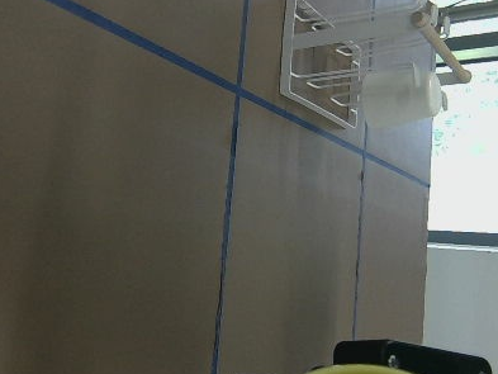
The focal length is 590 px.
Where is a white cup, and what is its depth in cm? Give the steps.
Location: (398, 95)
Endpoints: (394, 65), (406, 121)
Apparent size = √((406 - 394)² + (121 - 65)²) = 57 px
Physical size ≈ 7.3 cm
Distance from the camera = focal length × physical size / apparent size = 590 × 7.3 / 57 = 75.6 cm
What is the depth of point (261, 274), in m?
0.73
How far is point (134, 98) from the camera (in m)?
0.54
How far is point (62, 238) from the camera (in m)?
0.47
